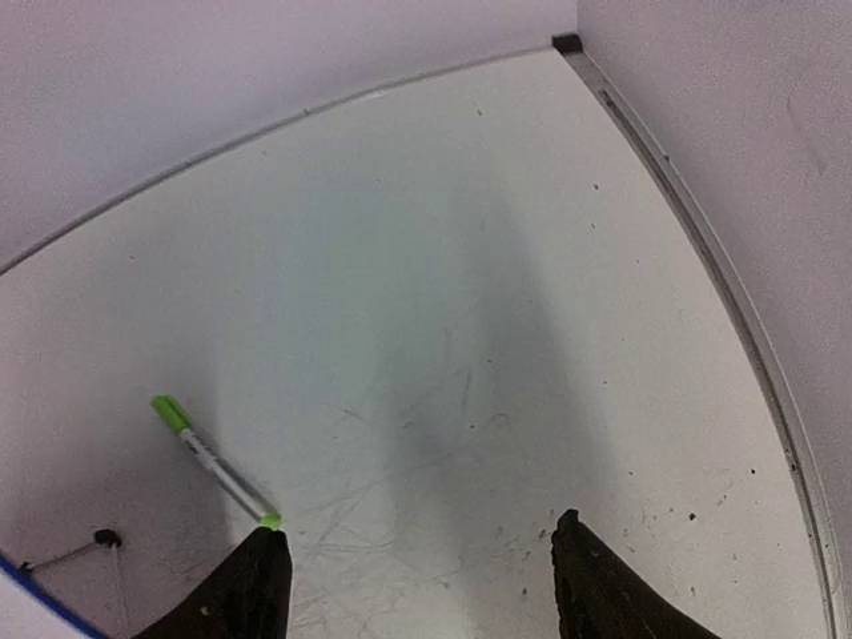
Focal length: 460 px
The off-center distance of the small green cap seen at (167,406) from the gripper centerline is 0.187 m left.
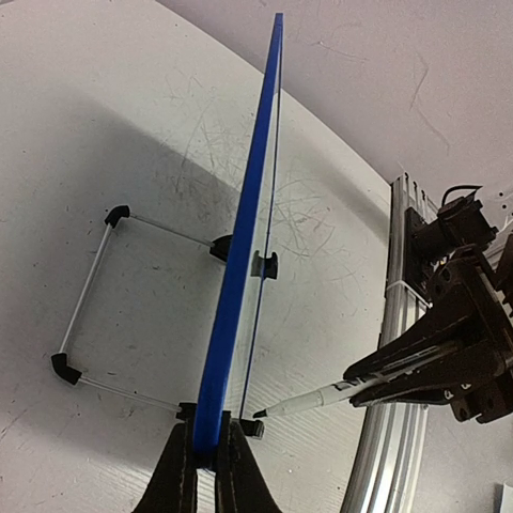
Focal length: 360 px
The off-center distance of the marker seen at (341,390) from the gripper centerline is 0.067 m right.
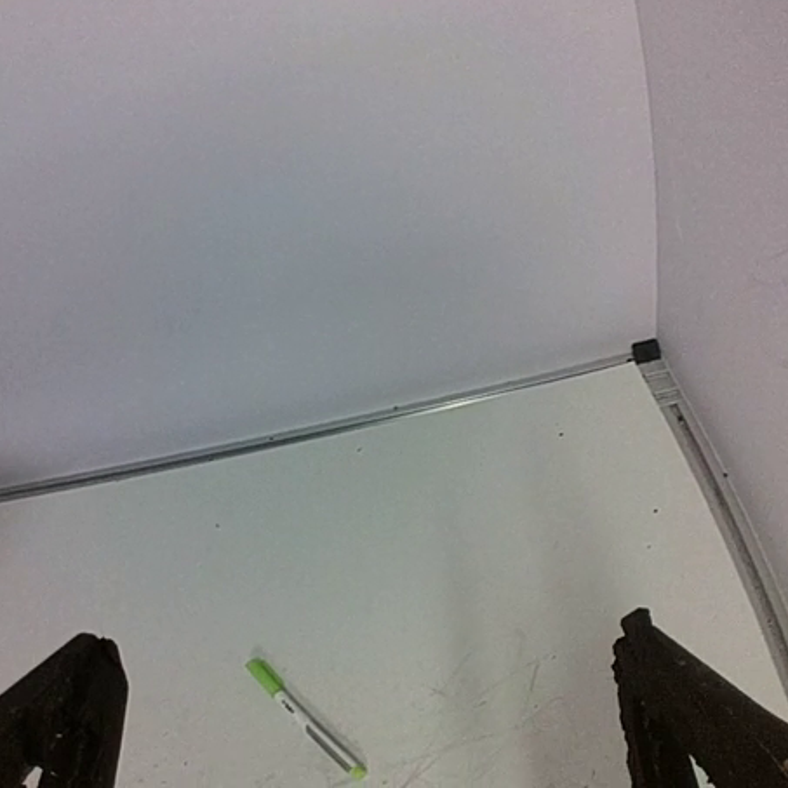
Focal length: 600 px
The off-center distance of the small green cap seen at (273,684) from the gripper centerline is 0.073 m left.
